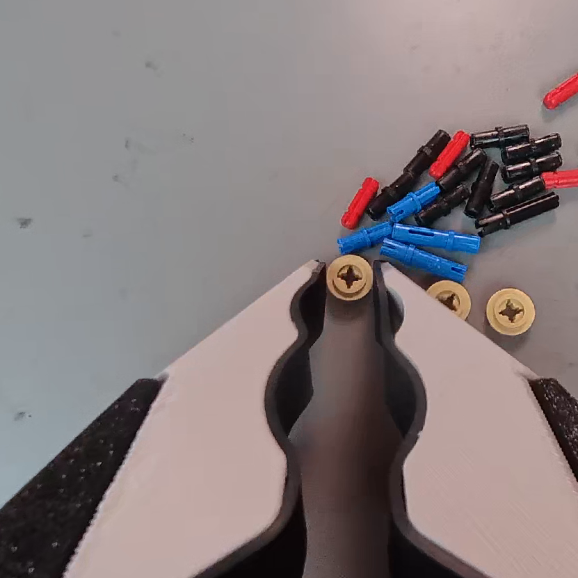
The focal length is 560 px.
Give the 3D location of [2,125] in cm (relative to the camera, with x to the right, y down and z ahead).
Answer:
(-8.4, -4.8, 18.6)

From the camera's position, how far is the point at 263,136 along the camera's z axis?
17.2cm

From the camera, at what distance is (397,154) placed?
0.163m

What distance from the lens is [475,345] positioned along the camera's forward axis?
10.1cm

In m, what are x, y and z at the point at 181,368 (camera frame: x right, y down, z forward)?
(-0.018, 0.014, 0.102)

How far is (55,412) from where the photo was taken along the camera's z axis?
159mm

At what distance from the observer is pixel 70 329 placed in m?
0.165

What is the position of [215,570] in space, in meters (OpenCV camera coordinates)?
(-0.008, 0.033, 0.065)

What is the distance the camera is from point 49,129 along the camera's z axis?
18.3 centimetres

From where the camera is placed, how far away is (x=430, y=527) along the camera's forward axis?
0.067 meters

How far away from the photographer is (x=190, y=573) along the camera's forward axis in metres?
0.065

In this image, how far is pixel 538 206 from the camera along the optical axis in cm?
14.9
